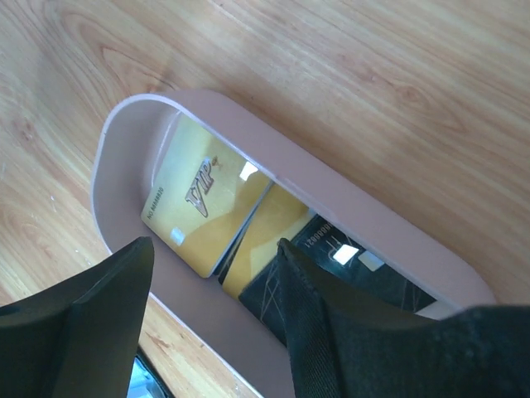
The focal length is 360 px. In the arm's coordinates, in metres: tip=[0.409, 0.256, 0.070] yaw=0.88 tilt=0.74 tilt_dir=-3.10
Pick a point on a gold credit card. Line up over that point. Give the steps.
Gold credit card: pixel (208, 186)
Where the gripper would land: (247, 219)
Gap right in the picture ≈ -0.021 m
Gap up in the picture ≈ 0.013 m
Picture right, in the arm's axes = (cos(yaw), sin(yaw)) = (cos(0.88), sin(0.88)) = (0.637, 0.771)
Picture up, in the arm's axes = (-sin(yaw), cos(yaw)) = (-0.771, 0.637)
Move = gap right * picture right + gap up * picture up = -0.021 * (0.637, 0.771) + 0.013 * (-0.771, 0.637) = (-0.023, -0.008) m
Goal = tip + move = (0.409, 0.256) + (-0.023, -0.008) = (0.386, 0.248) m
Length of the move = sqrt((-0.023)^2 + (-0.008)^2) = 0.024 m
Lined up already (within 0.02 m)? 0.024 >= 0.02, so no
